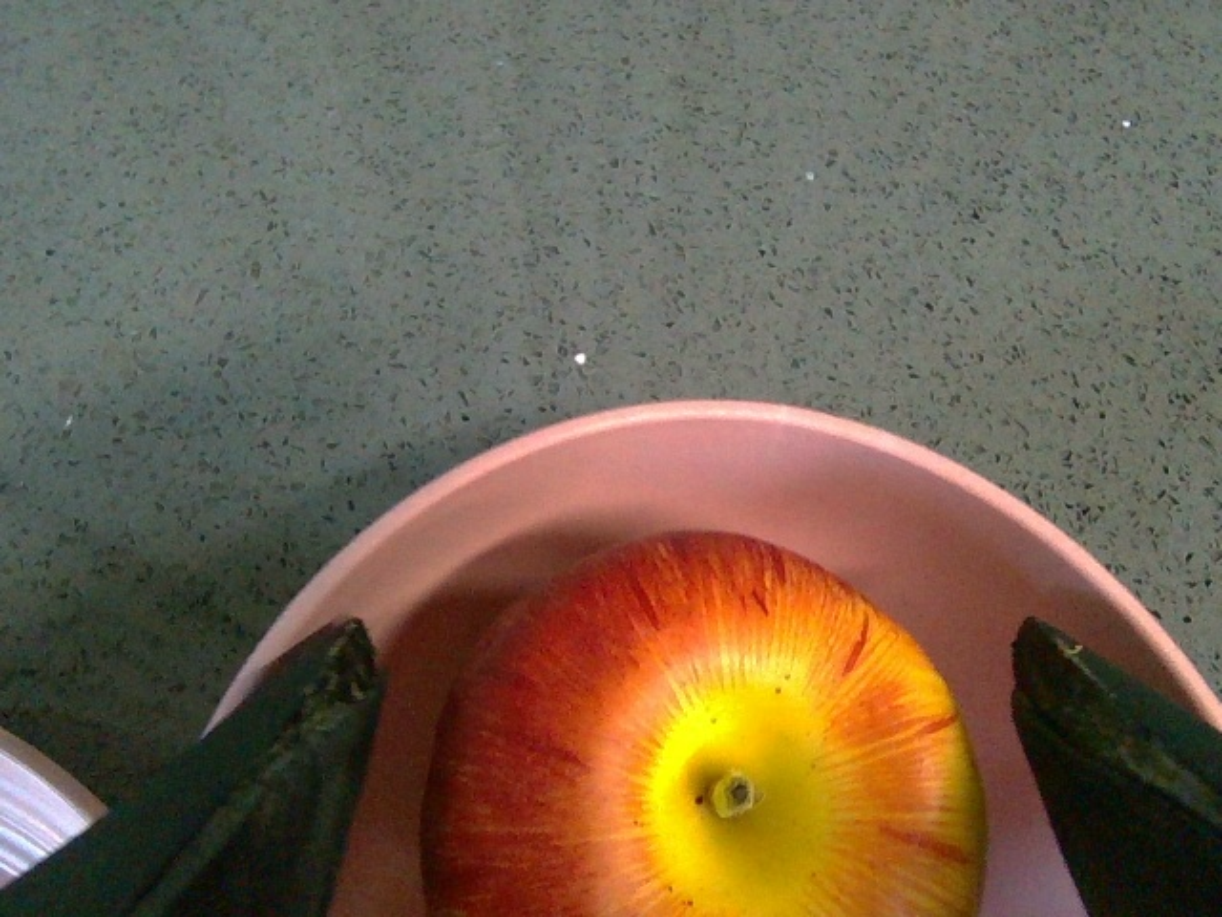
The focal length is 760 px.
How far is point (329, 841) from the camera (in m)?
0.085
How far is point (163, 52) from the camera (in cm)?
21.8
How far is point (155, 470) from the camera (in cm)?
16.3
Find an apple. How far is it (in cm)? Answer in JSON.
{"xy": [705, 738], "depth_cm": 8.5}
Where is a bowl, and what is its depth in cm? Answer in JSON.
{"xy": [766, 469], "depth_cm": 11.6}
